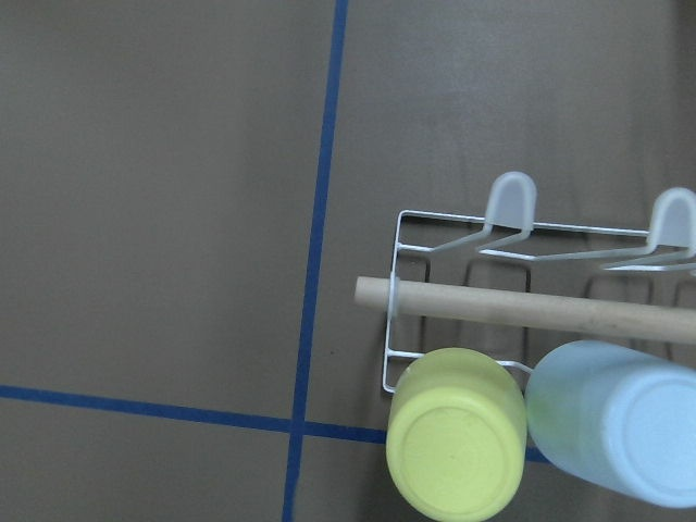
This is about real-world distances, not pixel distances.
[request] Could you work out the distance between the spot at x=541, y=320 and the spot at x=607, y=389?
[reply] 0.050 m
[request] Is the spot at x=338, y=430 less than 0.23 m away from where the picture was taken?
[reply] No
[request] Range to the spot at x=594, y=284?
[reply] 0.362 m
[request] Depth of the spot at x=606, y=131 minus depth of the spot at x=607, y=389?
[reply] 0.158 m
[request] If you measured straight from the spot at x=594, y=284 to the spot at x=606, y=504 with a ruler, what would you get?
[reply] 0.153 m
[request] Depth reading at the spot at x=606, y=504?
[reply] 0.348 m
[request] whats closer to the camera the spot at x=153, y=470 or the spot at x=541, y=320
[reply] The spot at x=541, y=320
